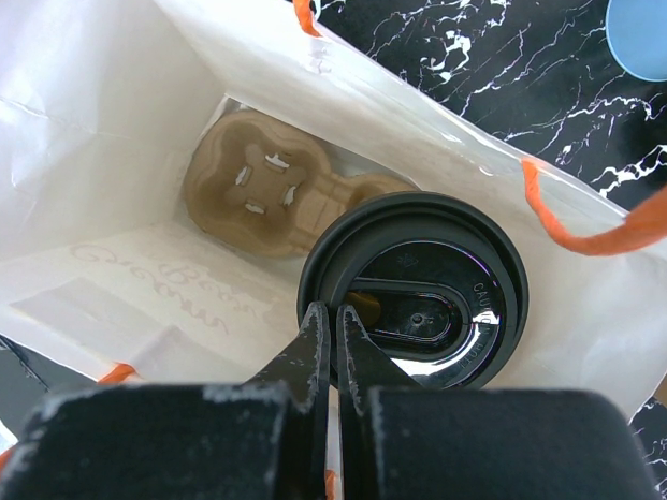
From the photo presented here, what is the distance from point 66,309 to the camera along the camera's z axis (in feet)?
0.461

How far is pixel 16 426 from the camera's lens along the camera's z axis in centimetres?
40.1

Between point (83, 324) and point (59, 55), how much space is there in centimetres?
8.4

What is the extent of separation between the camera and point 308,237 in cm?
34.5

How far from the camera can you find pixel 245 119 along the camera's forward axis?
328mm

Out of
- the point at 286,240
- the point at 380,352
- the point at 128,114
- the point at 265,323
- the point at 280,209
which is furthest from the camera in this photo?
the point at 280,209

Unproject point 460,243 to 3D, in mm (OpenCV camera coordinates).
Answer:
(44, -2, 145)

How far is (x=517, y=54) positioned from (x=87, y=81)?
0.349m

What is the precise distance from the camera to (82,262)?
0.579 ft

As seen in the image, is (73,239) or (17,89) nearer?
(17,89)

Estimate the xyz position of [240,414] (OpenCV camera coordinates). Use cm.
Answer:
(-0.7, 1.3, 3.3)

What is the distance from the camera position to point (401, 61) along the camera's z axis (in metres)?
0.364

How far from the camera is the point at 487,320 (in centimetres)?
15.0

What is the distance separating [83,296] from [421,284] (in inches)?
4.82

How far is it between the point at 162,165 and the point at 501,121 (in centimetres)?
28.7

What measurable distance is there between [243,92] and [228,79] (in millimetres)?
17

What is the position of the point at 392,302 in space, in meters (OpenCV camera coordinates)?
(0.022, 0.019, 0.154)

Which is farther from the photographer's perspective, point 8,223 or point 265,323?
point 265,323

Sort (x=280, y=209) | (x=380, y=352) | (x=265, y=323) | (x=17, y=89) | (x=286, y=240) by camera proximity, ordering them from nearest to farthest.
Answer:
1. (x=380, y=352)
2. (x=17, y=89)
3. (x=265, y=323)
4. (x=286, y=240)
5. (x=280, y=209)

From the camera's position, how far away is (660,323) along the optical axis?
0.440 feet

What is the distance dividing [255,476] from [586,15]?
459 millimetres

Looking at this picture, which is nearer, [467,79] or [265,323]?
[265,323]

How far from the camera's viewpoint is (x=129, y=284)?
18.1 centimetres
